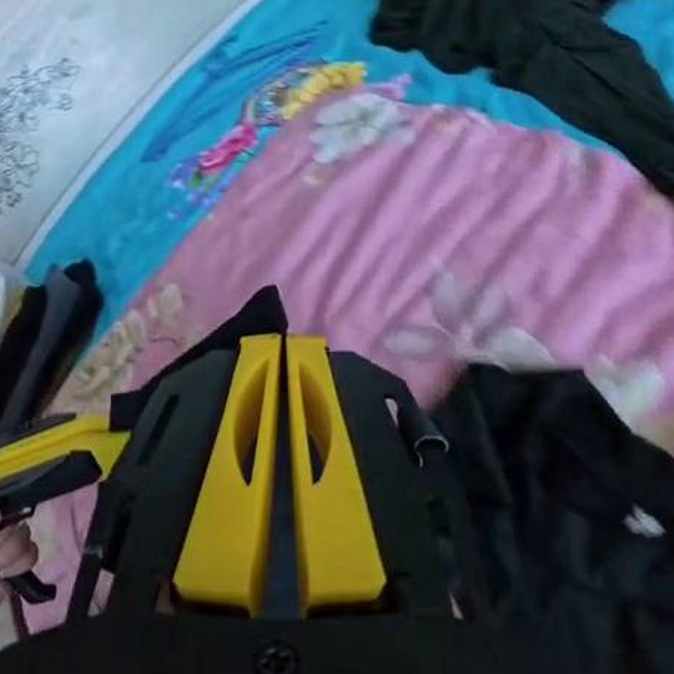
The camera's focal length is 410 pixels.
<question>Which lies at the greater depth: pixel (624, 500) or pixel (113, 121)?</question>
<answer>pixel (113, 121)</answer>
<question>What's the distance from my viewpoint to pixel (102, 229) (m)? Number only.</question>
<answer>0.714</answer>
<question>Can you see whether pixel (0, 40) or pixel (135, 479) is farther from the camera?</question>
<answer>pixel (0, 40)</answer>
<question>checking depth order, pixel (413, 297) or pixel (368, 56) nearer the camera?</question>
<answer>pixel (413, 297)</answer>
